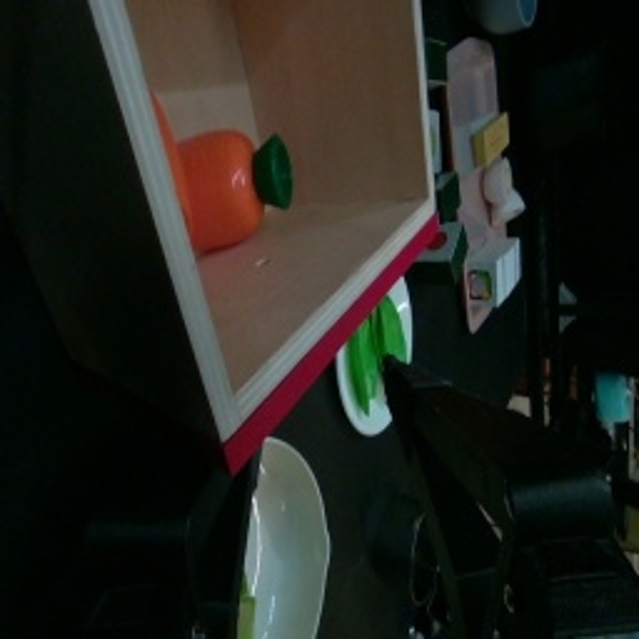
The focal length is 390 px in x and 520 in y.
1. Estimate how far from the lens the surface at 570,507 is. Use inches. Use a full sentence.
From where the picture was taken, the surface at 570,507 is about 2.8 inches away.
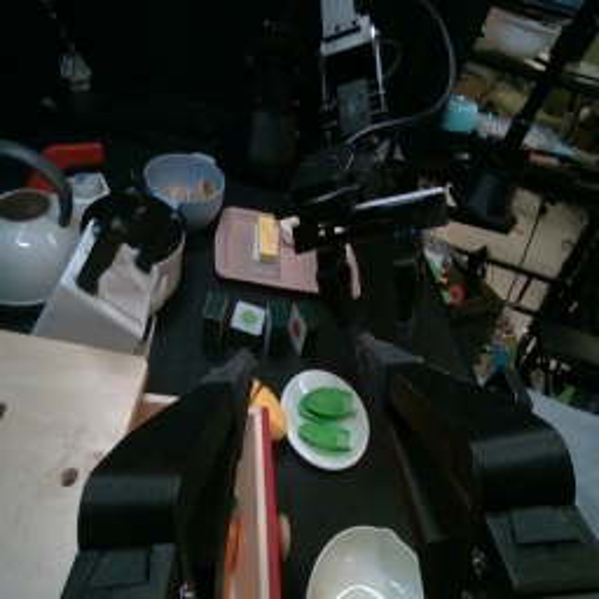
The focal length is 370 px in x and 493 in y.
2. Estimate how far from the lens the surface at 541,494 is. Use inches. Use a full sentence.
From where the picture was taken, the surface at 541,494 is about 2.8 inches away.
